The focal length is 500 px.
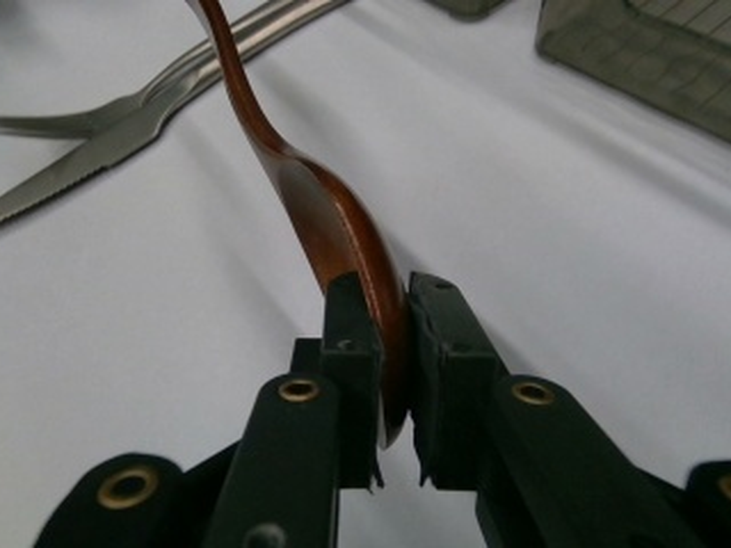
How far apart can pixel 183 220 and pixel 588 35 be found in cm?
16.6

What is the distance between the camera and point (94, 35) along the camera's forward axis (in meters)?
0.264

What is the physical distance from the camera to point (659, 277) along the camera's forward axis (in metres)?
0.150

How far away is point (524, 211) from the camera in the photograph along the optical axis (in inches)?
6.61

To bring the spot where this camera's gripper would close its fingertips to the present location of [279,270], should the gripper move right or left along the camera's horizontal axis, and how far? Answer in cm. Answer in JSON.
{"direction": "left", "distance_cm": 3.1}

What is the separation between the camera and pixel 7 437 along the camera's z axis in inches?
5.74

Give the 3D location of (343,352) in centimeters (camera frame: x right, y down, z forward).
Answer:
(-0.3, 1.2, 7.3)

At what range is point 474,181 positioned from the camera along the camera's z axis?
177 millimetres

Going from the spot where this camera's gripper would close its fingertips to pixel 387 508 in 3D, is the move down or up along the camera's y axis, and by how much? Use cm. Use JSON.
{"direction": "down", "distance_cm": 5.2}

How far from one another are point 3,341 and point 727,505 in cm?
19.8

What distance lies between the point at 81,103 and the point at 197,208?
104 mm

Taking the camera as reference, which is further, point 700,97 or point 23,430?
point 700,97

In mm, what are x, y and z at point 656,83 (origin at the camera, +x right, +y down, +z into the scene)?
(102, -67, 179)

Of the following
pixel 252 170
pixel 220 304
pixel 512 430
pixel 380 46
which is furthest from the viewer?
pixel 380 46

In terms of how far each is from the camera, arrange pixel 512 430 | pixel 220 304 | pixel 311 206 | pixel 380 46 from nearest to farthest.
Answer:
pixel 512 430
pixel 311 206
pixel 220 304
pixel 380 46

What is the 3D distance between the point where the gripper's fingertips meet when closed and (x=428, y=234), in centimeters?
6.1

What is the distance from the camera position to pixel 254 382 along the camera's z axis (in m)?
0.146

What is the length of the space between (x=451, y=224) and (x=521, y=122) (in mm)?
54

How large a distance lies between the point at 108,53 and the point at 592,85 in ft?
0.766

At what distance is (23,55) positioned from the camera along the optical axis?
0.263m

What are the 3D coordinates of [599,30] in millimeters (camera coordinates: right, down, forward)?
(84, -88, 183)

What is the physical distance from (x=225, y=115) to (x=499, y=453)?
0.625ft

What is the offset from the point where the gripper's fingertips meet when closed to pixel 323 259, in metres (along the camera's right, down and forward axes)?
(-0.014, -0.010, 0.019)

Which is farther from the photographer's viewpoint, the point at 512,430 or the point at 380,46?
the point at 380,46

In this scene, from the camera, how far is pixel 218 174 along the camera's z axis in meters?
0.195

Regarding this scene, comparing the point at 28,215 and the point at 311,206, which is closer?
the point at 311,206

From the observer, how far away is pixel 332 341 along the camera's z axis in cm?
7.6
